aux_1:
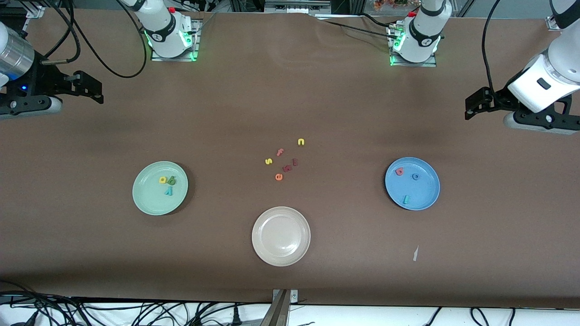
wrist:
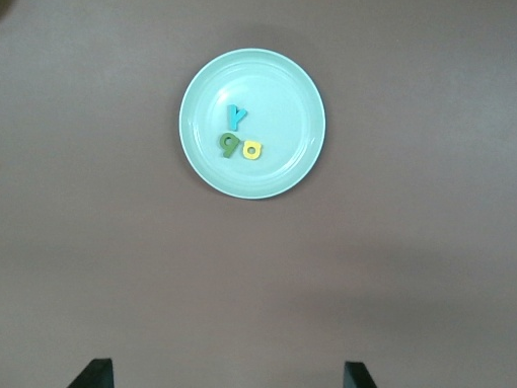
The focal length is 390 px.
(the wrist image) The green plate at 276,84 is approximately 200mm in width.
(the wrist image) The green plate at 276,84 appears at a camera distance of 537mm.
